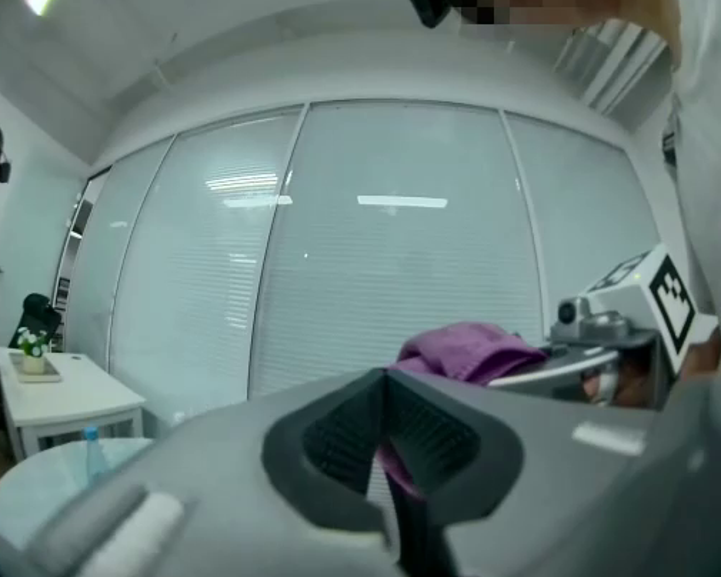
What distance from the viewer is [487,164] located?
799 millimetres

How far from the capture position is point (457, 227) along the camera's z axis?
2.535ft

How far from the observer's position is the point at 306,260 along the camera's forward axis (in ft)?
2.70

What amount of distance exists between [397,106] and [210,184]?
1.12 metres

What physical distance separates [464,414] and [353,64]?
1.81 meters

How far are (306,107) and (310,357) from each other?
4.263 feet

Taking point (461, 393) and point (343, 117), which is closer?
point (461, 393)

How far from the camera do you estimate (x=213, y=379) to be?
78.4cm

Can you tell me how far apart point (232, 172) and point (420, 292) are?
113.0 cm

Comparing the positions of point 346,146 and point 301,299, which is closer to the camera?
point 301,299

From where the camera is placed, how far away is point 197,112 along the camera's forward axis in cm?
113.4

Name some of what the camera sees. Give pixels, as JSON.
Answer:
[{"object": "cloth", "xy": [466, 349]}]

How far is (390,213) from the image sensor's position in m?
0.81

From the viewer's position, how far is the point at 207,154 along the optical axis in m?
1.03

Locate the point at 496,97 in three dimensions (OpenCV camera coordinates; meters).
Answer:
(0.802, -1.125, 0.842)

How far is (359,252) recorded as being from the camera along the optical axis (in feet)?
2.64

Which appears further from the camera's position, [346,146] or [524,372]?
[346,146]

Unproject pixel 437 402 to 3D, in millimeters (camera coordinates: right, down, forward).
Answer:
(30, 46, 78)
